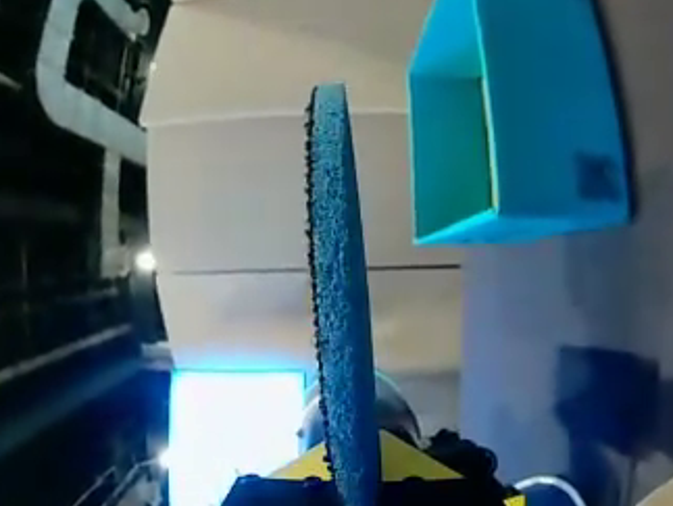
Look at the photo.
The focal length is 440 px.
What depth would a depth sensor at the camera report for the spot at x=378, y=153 (m)? Format: JSON
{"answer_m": 1.80}
i need the depth for the spot at x=142, y=436
I need it in m. Format: JSON
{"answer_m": 5.01}
closest to cam between the spot at x=144, y=421 and the spot at x=273, y=361? Format: JSON
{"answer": "spot at x=273, y=361"}
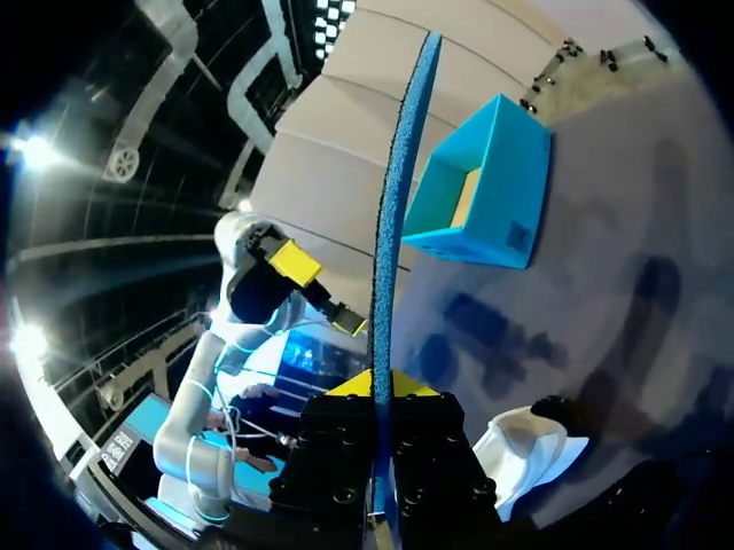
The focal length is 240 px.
What depth would a depth sensor at the camera report for the spot at x=231, y=114 (m)? Format: JSON
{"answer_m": 2.80}
i need the depth for the spot at x=430, y=212
I need it in m. Format: JSON
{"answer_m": 0.68}
closest to cam between the spot at x=426, y=260 and the spot at x=556, y=209? Format: JSON
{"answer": "spot at x=556, y=209"}
